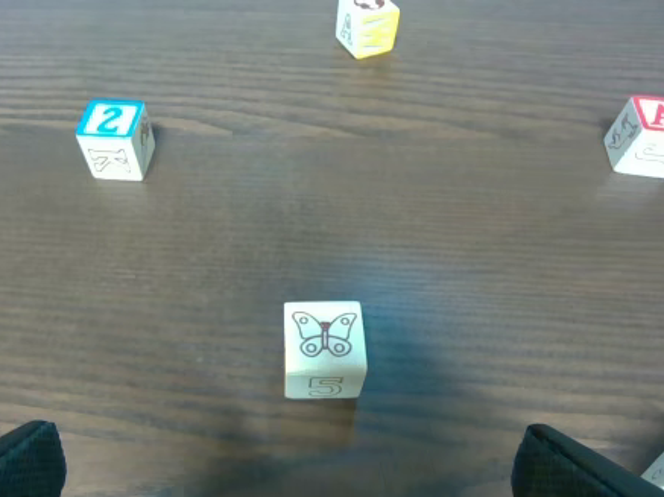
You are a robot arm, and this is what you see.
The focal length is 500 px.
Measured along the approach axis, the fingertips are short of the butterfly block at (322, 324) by 3.5 in.
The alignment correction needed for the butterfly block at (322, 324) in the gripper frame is 0.6 in right and 1.0 in down.
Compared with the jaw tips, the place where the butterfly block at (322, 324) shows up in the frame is higher.
